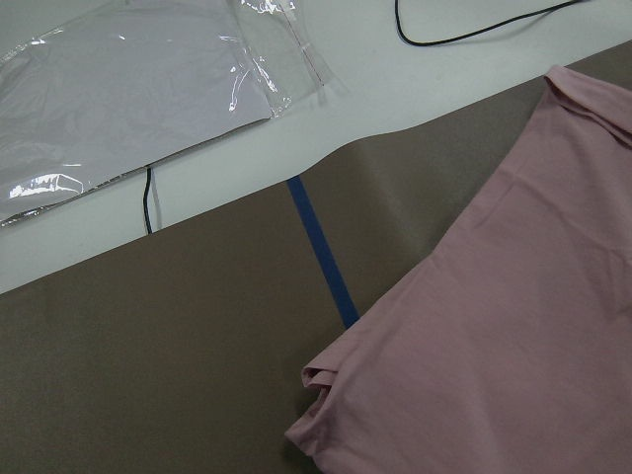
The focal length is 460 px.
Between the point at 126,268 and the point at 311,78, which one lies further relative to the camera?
the point at 311,78

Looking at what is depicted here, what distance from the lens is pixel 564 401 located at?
0.237m

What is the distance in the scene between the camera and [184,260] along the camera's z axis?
0.316 meters

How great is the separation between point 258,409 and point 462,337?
123 millimetres

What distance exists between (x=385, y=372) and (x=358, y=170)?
0.139m

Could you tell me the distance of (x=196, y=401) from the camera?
27.1 centimetres

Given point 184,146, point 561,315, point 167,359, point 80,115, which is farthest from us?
point 80,115

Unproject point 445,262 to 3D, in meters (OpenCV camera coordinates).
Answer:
(0.079, 0.014, 0.282)

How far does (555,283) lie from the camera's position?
26.5 centimetres

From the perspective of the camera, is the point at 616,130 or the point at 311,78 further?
the point at 311,78

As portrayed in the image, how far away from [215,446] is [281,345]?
0.218 ft

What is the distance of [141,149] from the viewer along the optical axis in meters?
0.509

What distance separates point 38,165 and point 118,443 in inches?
15.14

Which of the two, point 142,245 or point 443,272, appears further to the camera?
point 142,245

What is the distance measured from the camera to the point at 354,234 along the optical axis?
11.86 inches

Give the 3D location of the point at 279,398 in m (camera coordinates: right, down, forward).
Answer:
(-0.021, 0.091, 0.263)

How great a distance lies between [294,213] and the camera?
0.317 meters

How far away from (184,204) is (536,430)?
36.5cm

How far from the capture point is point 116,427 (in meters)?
0.273

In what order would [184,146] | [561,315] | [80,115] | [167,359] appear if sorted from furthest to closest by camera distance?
1. [80,115]
2. [184,146]
3. [167,359]
4. [561,315]

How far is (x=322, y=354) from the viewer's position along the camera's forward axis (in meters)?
0.264

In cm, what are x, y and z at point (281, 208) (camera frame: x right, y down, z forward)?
(-2.4, -2.2, 32.1)

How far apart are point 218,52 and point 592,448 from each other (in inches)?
21.06
